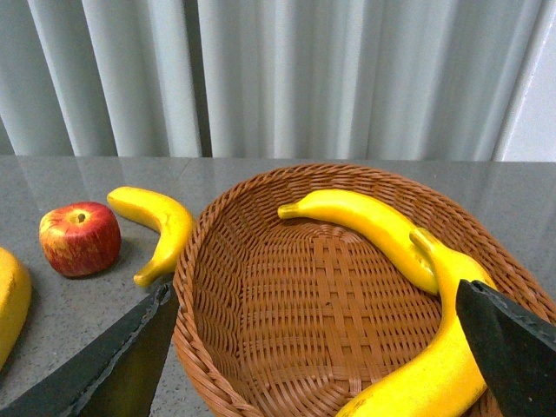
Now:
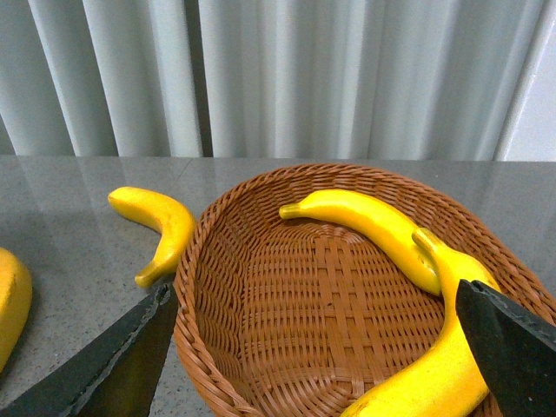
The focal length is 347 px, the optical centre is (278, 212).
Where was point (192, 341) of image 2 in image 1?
[190, 340]
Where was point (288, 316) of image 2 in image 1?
[286, 315]
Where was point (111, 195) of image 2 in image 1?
[110, 195]
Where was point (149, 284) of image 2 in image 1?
[148, 283]
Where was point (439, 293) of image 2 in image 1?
[436, 292]
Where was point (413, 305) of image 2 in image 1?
[410, 304]
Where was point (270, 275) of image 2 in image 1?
[269, 275]
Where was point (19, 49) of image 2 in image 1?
[18, 49]
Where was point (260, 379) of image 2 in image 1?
[258, 377]
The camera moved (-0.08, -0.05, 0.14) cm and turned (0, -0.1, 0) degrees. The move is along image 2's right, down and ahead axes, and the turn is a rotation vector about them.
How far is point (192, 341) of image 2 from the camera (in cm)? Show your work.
Match in image 1: (190, 340)
Lens distortion: small
With the camera's turn undone = (190, 340) rotated by (0, 0.1, 0) degrees = (191, 340)
Disparity in x = 191 − 192 = -1 px, too small to triangulate
Estimated depth ≈ 19.1 cm
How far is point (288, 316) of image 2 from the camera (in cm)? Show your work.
Match in image 1: (286, 315)
Lens distortion: small
With the camera's turn undone = (286, 315) rotated by (0, 0.1, 0) degrees = (287, 315)
Disparity in x = 287 − 288 = -1 px, too small to triangulate
Estimated depth ≈ 28.0 cm
